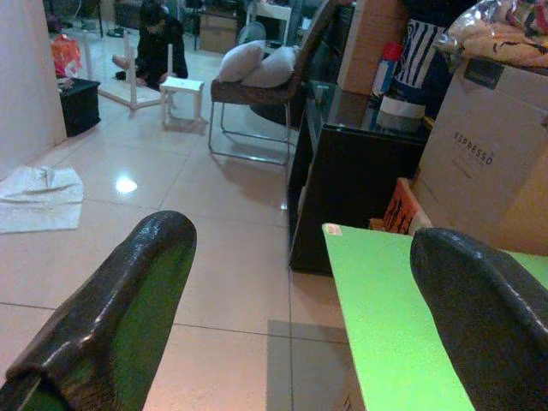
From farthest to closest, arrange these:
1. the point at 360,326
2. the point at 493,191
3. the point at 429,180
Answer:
the point at 429,180 → the point at 493,191 → the point at 360,326

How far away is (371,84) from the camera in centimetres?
117.7

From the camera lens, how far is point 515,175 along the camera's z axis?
21.67 inches

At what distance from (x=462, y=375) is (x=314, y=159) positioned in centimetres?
86.6

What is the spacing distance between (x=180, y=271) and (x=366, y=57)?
3.968 ft

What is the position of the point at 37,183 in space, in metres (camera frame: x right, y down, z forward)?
(-0.910, -0.089, 1.311)

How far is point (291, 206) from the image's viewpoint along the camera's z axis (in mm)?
1389

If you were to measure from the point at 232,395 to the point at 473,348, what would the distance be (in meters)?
0.853

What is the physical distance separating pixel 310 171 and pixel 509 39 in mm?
515

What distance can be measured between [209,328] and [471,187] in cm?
71.7

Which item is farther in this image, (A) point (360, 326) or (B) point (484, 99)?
(B) point (484, 99)

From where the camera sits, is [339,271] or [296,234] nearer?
[339,271]

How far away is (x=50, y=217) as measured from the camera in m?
1.181

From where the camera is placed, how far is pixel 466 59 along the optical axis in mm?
713

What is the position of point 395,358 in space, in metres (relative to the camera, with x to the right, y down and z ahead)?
(0.112, 0.144, 0.331)

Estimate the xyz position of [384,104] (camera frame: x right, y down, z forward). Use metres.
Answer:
(0.323, -0.310, 1.050)

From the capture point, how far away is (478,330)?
75 mm

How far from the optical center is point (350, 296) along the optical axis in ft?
1.295

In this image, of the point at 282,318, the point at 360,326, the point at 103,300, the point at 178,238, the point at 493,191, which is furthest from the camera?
the point at 282,318

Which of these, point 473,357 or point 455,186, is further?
point 455,186

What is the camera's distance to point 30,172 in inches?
53.53

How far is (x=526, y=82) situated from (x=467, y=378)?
0.639 meters

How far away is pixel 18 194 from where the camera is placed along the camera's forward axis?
124.5 centimetres
